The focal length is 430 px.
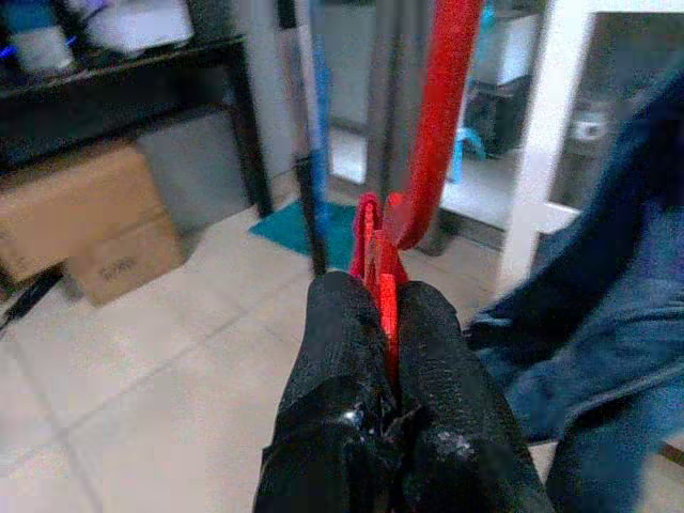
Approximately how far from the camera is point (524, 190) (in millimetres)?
823

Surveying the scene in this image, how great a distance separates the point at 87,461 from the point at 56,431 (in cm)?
13.7

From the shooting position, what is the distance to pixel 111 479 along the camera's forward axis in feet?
3.053

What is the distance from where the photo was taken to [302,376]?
6.2 cm

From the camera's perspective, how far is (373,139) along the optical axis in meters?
1.271

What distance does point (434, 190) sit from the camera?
65mm

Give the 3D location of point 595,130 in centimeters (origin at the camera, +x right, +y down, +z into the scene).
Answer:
(44.2, -21.3, 75.7)

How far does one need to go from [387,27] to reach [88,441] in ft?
4.108

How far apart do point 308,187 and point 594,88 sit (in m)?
0.557

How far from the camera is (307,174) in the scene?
0.450m

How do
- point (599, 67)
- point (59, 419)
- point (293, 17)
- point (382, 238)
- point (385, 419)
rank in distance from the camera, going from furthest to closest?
point (59, 419) > point (599, 67) > point (293, 17) > point (382, 238) > point (385, 419)

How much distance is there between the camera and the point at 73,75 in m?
1.140

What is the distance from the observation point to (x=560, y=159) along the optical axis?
2.531ft

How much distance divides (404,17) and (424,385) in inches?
46.40

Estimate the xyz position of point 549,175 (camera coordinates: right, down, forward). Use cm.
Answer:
(37.3, -13.8, 78.3)

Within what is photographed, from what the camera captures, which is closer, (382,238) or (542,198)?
(382,238)

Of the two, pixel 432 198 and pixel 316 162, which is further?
pixel 316 162
